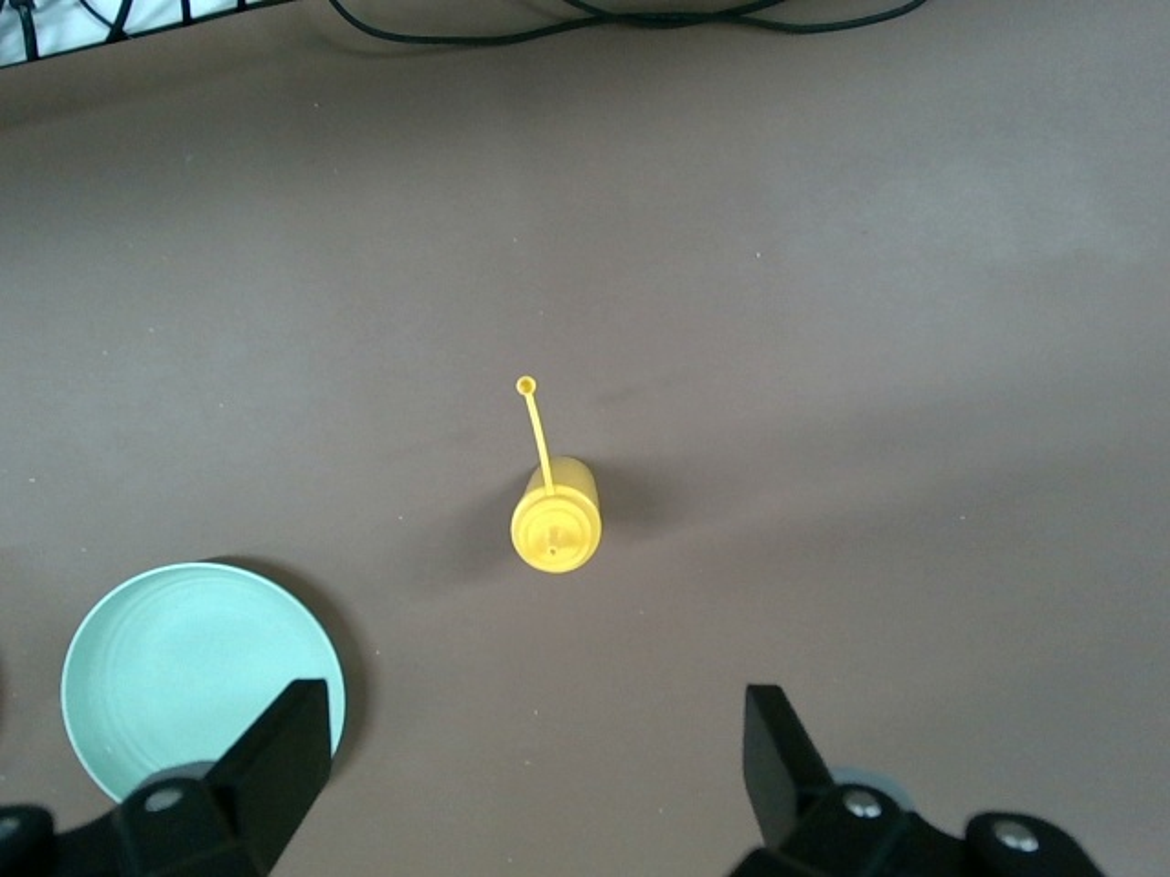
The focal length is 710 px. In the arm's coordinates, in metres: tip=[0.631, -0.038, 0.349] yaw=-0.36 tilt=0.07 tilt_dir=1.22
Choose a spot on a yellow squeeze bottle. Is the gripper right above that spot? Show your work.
Yellow squeeze bottle: pixel (558, 512)
Going straight down, the gripper lands at: (565, 538)
Error right in the picture: about -0.004 m
Error up in the picture: about 0.013 m
Picture right, in the arm's axes = (cos(yaw), sin(yaw)) = (cos(-0.36), sin(-0.36)) = (0.936, -0.352)
Picture up, in the arm's axes = (-sin(yaw), cos(yaw)) = (0.352, 0.936)
Move = error right * picture right + error up * picture up = -0.004 * (0.936, -0.352) + 0.013 * (0.352, 0.936) = (0.001, 0.014) m
Goal = tip + move = (0.631, -0.038) + (0.001, 0.014) = (0.632, -0.024) m
Distance to move = sqrt(0.001^2 + 0.014^2) = 0.014 m
Lined up (within 0.02 m)? 0.014 < 0.02, so yes
